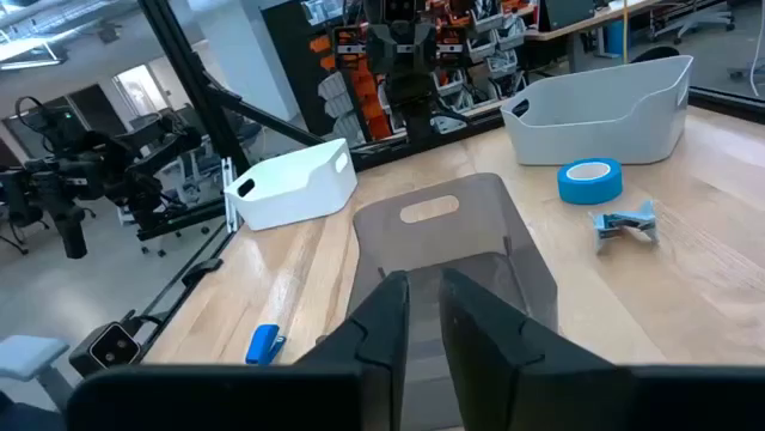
(1) One statement says the roll at (591, 175) is right of the image centre; another says it is left. Which should be accepted, the first or the second?
Solution: the first
(2) Should I tell someone to clear more table space for the white tray at (306, 193) than for the roll at (591, 175)?
Solution: yes
(3) When resizing the outline of the roll at (591, 175) to match the white tray at (306, 193), would a scale factor below 1 be an error?
Solution: yes
